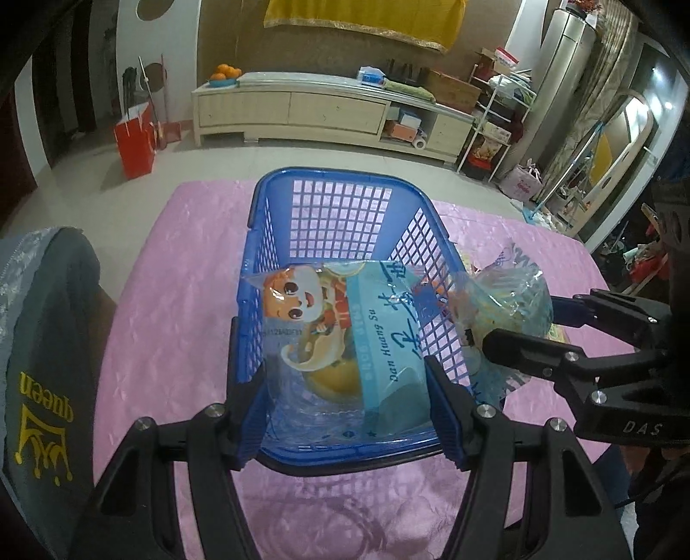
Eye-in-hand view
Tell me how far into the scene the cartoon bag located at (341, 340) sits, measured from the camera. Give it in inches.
3.9 in.
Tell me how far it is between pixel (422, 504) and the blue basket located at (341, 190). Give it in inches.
13.3 in.
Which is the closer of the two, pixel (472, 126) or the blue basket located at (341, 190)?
The blue basket located at (341, 190).
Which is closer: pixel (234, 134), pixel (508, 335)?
Pixel (508, 335).
